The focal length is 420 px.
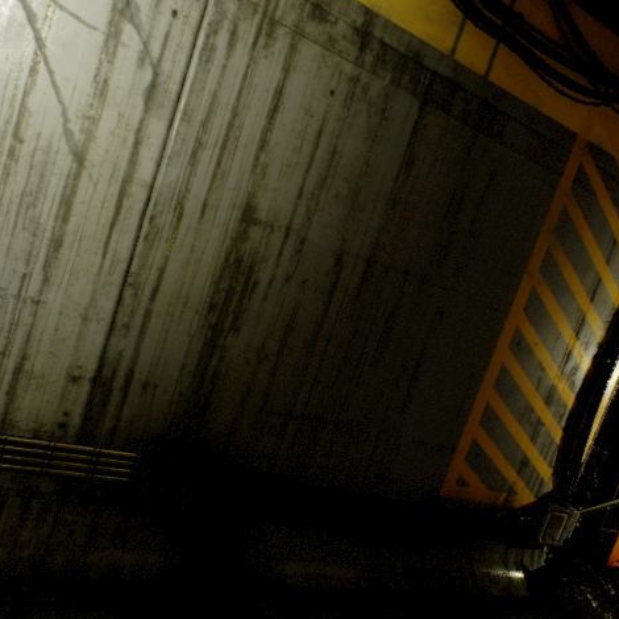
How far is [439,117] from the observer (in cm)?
403

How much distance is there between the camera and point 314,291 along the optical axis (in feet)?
13.4

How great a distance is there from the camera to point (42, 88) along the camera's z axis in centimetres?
320

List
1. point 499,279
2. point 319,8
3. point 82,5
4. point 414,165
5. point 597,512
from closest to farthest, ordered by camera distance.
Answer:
point 82,5, point 319,8, point 414,165, point 499,279, point 597,512

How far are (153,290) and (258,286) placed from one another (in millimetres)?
903

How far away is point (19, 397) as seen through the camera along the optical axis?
11.8 ft

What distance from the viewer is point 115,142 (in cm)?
339

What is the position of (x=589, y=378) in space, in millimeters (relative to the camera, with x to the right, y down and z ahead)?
(3606, 891, 5255)

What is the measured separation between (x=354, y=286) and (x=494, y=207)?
1.77 metres

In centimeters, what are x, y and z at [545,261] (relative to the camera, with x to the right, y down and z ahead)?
(273, -55, 473)

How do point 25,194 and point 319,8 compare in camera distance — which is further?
point 319,8

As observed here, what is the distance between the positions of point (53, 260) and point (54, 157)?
2.58 ft

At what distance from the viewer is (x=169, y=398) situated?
3.92 m

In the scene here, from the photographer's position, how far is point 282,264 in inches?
155

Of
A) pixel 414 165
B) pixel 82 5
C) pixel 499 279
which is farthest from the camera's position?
pixel 499 279

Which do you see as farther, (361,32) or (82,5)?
(361,32)

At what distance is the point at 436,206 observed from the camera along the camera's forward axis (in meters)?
4.22

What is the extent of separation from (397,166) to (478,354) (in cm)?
231

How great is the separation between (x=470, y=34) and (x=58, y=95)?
3.64m

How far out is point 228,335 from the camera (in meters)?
3.94

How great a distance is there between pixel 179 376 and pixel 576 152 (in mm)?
4806

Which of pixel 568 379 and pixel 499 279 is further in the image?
pixel 568 379

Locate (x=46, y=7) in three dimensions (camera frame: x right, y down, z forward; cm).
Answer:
(-188, -217, 310)
